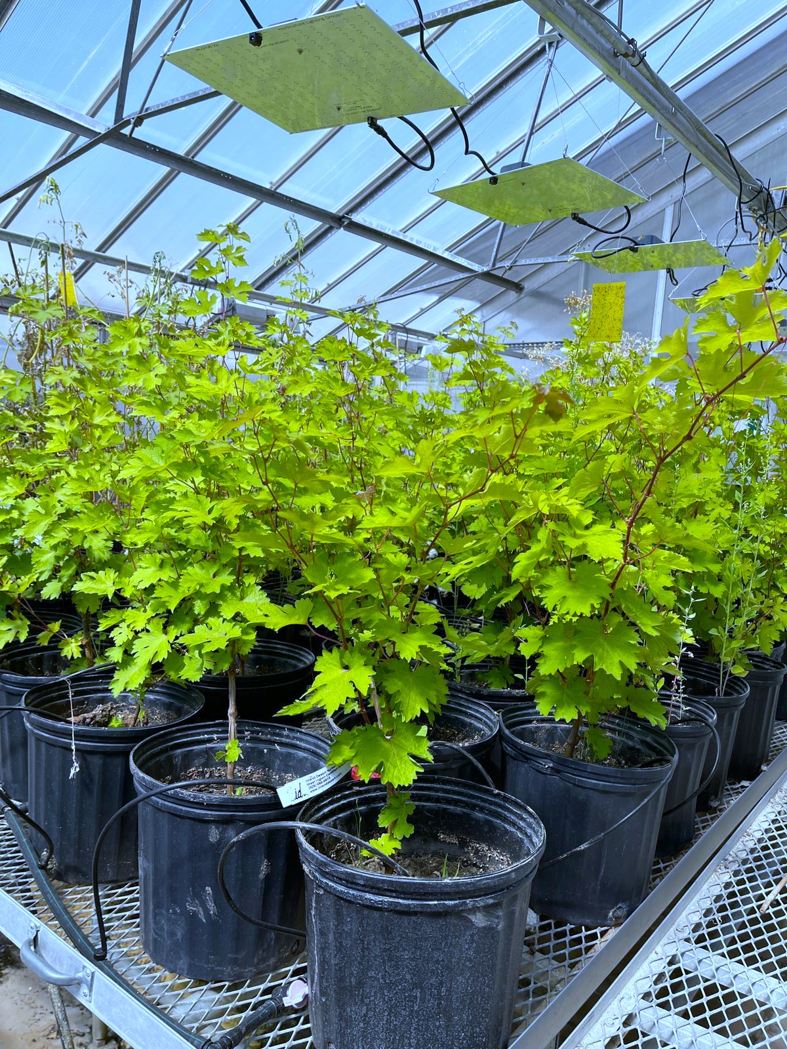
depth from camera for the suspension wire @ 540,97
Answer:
270cm
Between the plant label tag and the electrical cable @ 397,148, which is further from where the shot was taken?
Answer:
the electrical cable
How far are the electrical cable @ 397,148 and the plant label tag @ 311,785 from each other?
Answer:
137cm
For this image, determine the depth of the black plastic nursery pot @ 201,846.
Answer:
143cm
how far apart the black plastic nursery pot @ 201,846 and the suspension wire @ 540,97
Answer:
214cm
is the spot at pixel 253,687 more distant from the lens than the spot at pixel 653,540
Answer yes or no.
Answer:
yes
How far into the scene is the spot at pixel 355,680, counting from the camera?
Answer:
126cm
